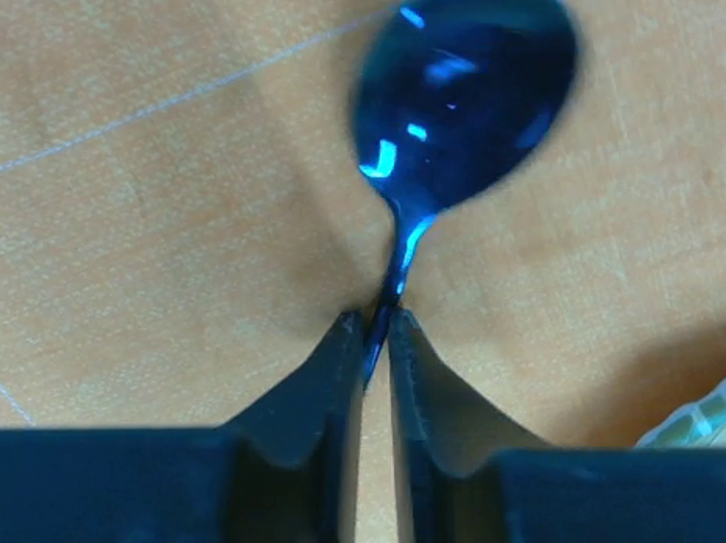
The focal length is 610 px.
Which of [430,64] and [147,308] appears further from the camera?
[147,308]

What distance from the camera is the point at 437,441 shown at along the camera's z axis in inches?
2.88

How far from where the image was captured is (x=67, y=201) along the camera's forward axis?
129mm

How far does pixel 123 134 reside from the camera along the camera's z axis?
12.1 cm

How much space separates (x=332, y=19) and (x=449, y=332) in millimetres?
77

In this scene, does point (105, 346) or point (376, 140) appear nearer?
point (376, 140)

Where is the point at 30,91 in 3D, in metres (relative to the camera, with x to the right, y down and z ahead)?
(-0.064, -0.035, 0.116)

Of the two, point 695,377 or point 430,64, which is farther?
point 695,377

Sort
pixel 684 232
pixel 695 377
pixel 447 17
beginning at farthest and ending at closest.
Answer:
pixel 695 377 → pixel 684 232 → pixel 447 17

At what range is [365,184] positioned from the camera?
0.421 feet

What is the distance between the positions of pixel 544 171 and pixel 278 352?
75 mm

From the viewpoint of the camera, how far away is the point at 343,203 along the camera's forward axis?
13.0 centimetres

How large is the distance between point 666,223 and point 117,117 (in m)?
0.118

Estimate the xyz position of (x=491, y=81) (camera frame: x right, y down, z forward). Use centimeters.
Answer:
(2.3, -3.4, 10.8)

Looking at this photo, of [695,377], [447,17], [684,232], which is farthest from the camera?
[695,377]

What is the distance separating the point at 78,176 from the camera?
0.412 feet

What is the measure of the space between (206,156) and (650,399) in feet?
0.418

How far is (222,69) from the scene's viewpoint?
0.378ft

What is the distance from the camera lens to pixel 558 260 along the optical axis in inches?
5.44

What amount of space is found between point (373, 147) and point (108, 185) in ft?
0.184

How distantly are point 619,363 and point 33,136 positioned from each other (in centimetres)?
14.4

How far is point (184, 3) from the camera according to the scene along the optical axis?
4.28 inches

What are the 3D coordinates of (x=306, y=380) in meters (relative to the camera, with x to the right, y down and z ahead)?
(-0.009, 0.017, 0.099)
